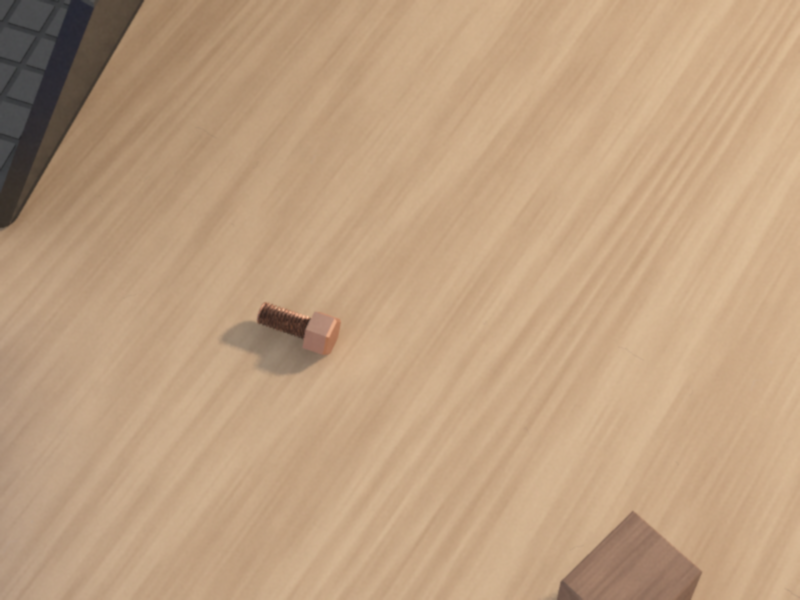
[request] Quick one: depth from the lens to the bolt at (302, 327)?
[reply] approximately 65.5 centimeters
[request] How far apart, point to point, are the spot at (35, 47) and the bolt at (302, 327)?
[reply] approximately 19.3 centimeters
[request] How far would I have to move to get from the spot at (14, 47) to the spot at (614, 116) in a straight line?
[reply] approximately 27.3 centimeters
